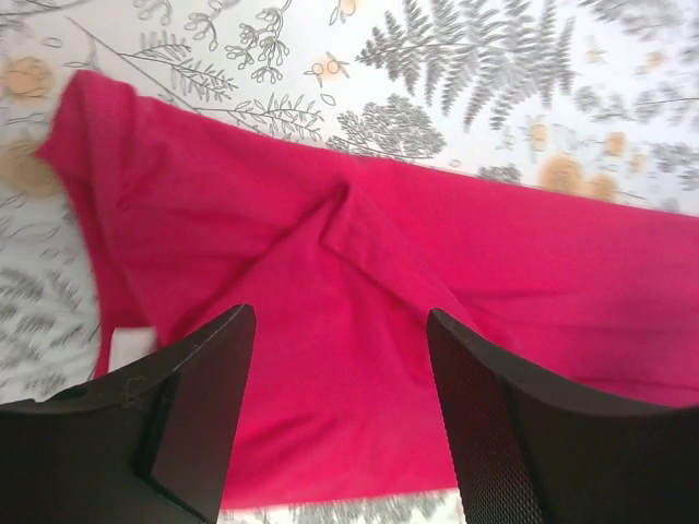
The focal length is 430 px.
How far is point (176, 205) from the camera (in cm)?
20.5
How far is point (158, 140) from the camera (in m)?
0.196
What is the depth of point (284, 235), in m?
0.230
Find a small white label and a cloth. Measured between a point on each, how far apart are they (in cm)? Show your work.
Small white label: pixel (132, 343), depth: about 20.7 cm
Cloth: pixel (343, 246), depth: about 24.0 cm
Gap in the image plane: about 11.4 cm
Depth gap = 24.0 - 20.7 = 3.3 cm
Straight-line distance = sqrt(gap in the image plane^2 + depth gap^2) = sqrt(11.4^2 + 3.3^2) = 11.9 cm
